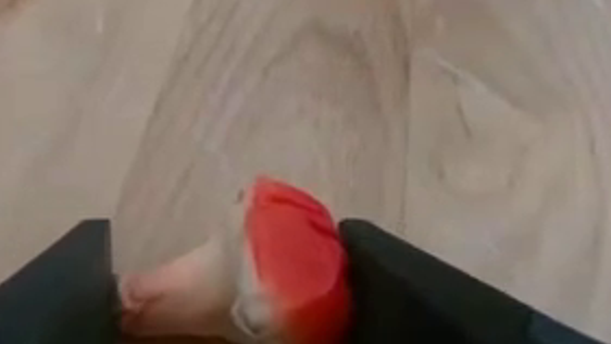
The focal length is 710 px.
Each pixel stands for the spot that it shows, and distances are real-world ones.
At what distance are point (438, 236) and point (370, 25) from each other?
5.2cm

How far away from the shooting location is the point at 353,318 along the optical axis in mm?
100

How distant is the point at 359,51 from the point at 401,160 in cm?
2.8

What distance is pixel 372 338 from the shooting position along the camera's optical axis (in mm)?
95

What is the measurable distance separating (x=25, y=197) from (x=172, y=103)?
0.03 meters

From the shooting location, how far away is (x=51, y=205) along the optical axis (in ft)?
0.37

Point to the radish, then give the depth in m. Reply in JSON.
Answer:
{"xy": [264, 277], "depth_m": 0.089}

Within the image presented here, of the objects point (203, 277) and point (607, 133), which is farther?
point (607, 133)

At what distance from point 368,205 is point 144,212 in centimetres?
3.8

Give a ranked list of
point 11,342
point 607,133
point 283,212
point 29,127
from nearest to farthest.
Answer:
point 11,342 < point 283,212 < point 29,127 < point 607,133

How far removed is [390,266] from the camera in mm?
92

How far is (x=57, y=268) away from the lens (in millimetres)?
82

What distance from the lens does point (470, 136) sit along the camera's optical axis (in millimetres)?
139

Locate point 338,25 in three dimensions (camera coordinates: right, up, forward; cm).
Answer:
(0.6, 3.1, 15.3)

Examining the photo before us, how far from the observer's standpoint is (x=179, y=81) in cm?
13.5

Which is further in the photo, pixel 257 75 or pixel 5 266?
pixel 257 75

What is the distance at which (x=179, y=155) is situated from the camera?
125 mm

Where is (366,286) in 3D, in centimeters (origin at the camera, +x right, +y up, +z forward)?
(0.7, -1.5, 9.6)
